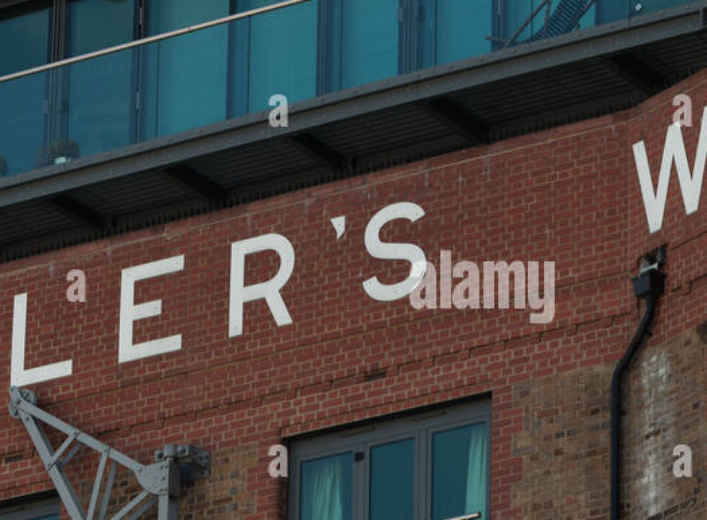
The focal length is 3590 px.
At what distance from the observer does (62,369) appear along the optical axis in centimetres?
3298

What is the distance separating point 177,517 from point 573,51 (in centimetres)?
535

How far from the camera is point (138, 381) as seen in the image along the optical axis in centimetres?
3248

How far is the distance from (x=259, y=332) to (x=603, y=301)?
3483 millimetres

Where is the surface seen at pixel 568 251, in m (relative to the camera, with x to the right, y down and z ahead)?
(1.83, -0.08, 30.59)

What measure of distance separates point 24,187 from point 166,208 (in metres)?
1.32

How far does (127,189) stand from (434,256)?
3474 millimetres

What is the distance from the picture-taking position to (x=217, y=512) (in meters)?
31.5

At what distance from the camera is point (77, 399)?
108 feet

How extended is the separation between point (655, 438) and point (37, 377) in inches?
258

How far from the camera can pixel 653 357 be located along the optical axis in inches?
1169

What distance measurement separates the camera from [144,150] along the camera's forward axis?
32874mm

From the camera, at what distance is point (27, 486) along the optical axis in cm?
3258

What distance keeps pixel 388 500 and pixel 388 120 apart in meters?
3.48

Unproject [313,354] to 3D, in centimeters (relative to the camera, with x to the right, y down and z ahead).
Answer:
(-36, 83, 3163)

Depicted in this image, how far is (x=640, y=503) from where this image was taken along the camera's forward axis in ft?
95.9

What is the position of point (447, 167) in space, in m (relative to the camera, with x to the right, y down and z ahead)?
(0.83, -0.81, 31.69)

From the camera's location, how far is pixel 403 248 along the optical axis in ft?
104
